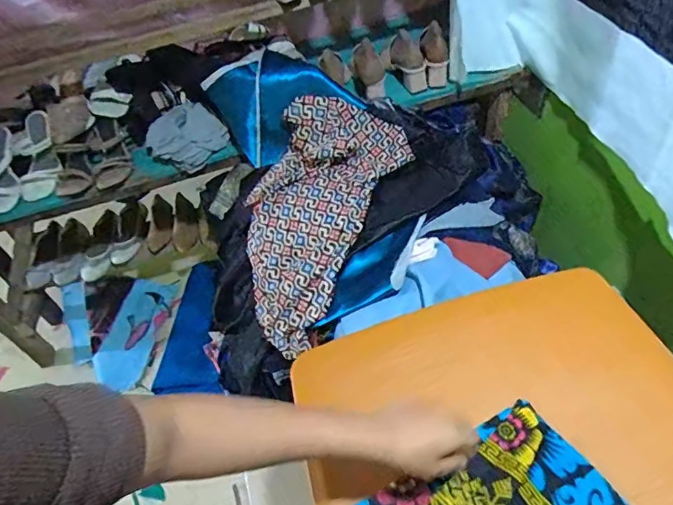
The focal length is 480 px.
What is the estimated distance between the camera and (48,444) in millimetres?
263

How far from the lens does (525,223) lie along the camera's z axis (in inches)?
43.80

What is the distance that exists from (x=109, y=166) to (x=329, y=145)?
0.525 m

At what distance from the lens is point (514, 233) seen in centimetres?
98.3

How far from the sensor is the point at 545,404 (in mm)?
589

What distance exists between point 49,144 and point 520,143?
1.171 meters

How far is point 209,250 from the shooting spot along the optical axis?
168.3 cm

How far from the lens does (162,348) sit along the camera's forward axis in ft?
4.983

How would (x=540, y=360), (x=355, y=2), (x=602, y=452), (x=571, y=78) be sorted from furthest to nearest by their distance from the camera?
(x=355, y=2)
(x=571, y=78)
(x=540, y=360)
(x=602, y=452)

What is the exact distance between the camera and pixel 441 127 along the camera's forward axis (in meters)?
1.238

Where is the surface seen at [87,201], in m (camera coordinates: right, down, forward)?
(-0.582, -0.119, 1.138)

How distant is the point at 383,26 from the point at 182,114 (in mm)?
638

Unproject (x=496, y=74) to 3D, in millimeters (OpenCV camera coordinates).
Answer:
(394, -437, 1161)

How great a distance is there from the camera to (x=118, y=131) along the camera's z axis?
1180 mm

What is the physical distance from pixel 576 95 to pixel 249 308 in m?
0.870

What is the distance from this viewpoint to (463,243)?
0.874 meters

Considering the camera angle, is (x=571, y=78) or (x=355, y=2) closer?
(x=571, y=78)

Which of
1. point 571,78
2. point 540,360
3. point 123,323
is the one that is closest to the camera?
point 540,360

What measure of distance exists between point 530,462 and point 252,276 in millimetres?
745

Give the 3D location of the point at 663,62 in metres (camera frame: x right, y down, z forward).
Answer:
(0.553, -0.322, 0.793)

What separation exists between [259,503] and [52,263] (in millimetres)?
904

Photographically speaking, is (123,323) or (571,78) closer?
(571,78)

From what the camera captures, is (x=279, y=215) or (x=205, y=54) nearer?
(x=279, y=215)
